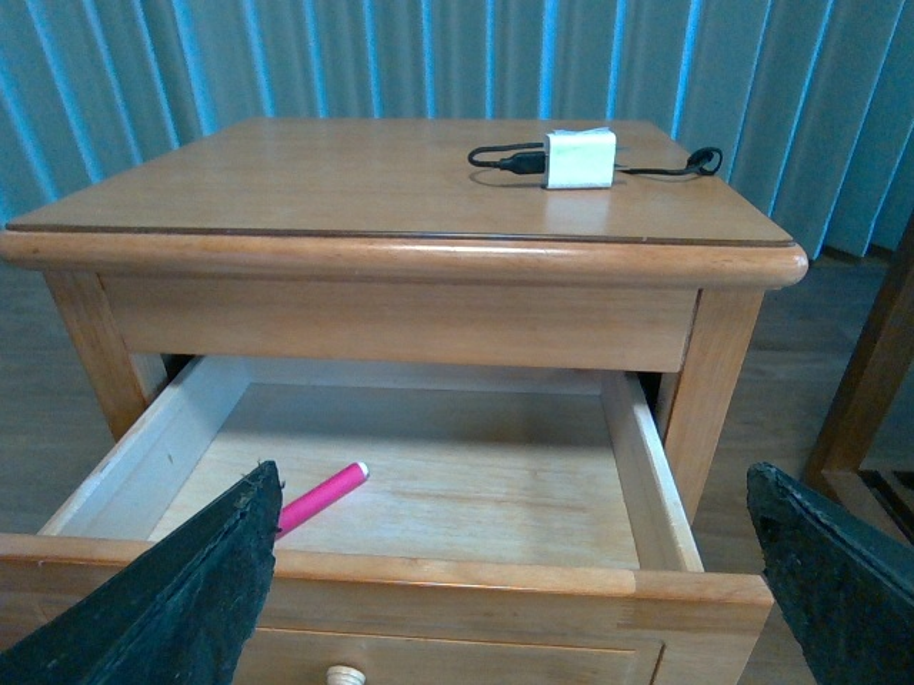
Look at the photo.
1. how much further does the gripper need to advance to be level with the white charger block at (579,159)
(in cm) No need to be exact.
about 34 centimeters
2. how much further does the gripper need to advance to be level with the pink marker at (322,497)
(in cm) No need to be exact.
about 23 centimeters
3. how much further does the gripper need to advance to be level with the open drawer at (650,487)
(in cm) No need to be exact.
about 19 centimeters
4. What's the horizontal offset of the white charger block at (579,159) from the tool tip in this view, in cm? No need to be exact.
8 centimeters right
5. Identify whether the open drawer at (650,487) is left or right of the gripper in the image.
right
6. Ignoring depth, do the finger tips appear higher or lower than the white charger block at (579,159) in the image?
lower
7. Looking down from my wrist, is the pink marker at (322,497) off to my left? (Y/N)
Y
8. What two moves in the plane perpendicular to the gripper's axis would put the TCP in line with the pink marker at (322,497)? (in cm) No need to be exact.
11 centimeters left, 23 centimeters down
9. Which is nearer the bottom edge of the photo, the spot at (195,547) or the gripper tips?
the spot at (195,547)
